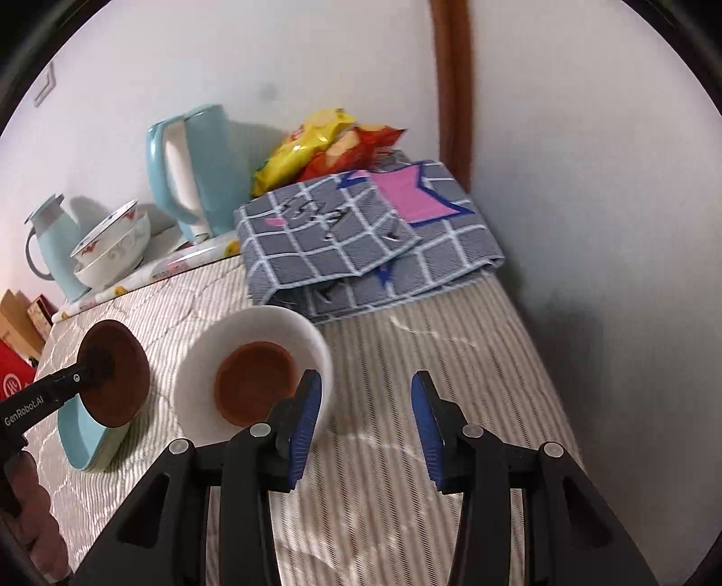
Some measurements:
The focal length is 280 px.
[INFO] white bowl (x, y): [315, 346]
